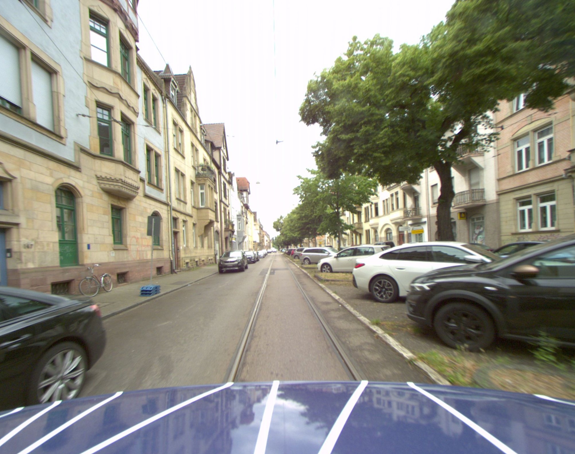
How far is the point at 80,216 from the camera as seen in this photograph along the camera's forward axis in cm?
921

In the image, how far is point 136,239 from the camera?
1273 centimetres

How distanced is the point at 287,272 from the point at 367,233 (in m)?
30.9

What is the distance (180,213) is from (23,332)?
694 inches

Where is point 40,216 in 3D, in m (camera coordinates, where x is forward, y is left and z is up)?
(7.58, 7.41, 0.32)

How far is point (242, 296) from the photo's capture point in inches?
355

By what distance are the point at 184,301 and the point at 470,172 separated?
2223cm

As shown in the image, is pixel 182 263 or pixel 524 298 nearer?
pixel 524 298

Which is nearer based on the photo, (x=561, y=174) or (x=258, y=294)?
(x=258, y=294)

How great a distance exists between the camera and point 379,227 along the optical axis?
38.3 meters

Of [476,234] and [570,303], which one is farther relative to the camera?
[476,234]

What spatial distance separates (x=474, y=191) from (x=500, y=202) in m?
1.70

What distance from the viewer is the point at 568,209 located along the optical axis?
556 inches

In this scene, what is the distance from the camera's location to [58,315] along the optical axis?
2811 mm

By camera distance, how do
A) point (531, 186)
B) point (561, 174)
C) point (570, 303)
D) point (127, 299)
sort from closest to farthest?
point (570, 303) < point (127, 299) < point (561, 174) < point (531, 186)

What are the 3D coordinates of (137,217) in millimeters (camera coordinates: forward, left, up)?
(13082, 7667, 477)

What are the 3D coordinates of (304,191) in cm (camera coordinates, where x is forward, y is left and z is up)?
(1629, -99, 213)

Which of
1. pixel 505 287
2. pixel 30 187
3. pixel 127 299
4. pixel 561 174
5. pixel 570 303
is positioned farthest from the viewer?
pixel 561 174

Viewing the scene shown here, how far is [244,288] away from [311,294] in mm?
3278

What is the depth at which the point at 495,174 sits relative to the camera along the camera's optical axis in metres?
18.5

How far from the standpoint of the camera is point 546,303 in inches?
114

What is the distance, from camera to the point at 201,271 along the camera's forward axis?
20.3 m

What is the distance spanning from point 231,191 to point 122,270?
3235 cm
